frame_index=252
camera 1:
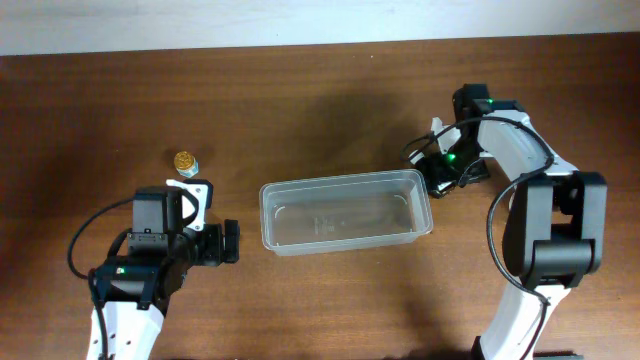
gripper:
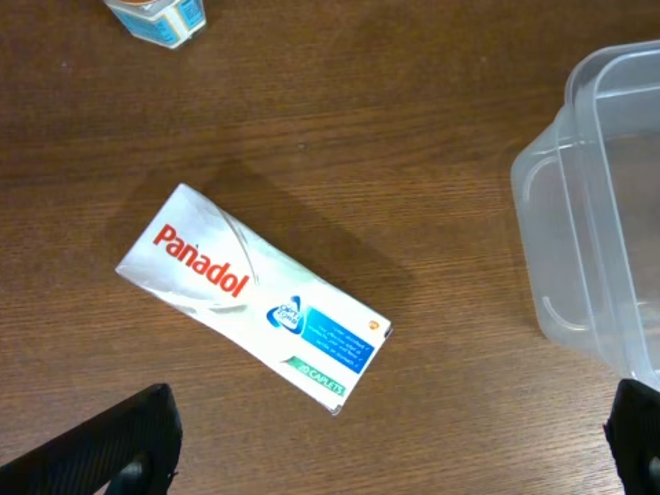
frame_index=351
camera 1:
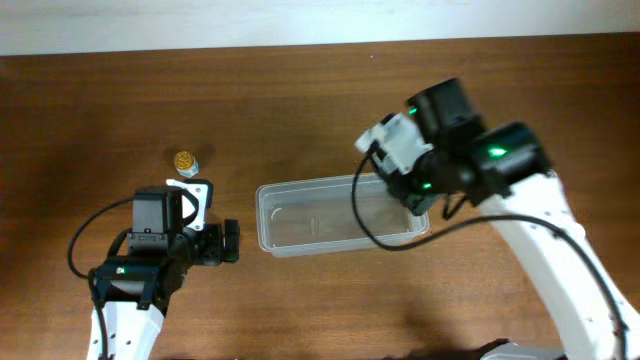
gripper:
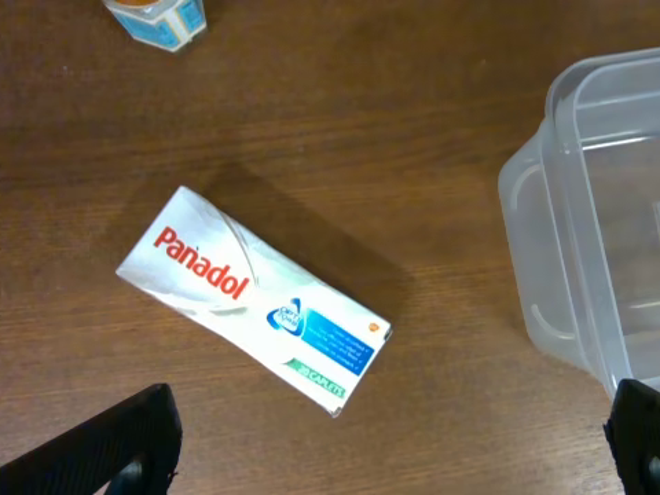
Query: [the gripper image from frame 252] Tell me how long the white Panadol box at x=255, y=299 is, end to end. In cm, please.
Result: The true length of the white Panadol box at x=255, y=299, not its pixel size, is 11.9 centimetres.
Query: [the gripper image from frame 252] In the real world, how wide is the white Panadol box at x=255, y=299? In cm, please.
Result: Side to side, the width of the white Panadol box at x=255, y=299 is about 4.6 centimetres.
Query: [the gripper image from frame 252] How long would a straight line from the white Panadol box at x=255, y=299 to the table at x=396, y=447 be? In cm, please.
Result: The straight-line distance between the white Panadol box at x=255, y=299 and the table at x=396, y=447 is 10.8 centimetres.
